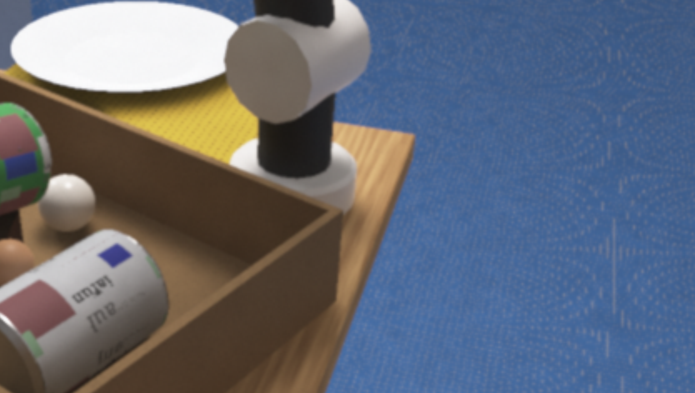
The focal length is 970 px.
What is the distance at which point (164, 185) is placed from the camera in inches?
28.64

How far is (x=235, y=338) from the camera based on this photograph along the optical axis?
0.581m

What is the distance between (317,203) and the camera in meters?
0.649

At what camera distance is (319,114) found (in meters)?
0.736

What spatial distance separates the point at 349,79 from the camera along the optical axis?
29.26 inches

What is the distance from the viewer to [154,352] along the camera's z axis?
51.2cm

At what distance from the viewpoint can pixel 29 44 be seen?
100.2 cm
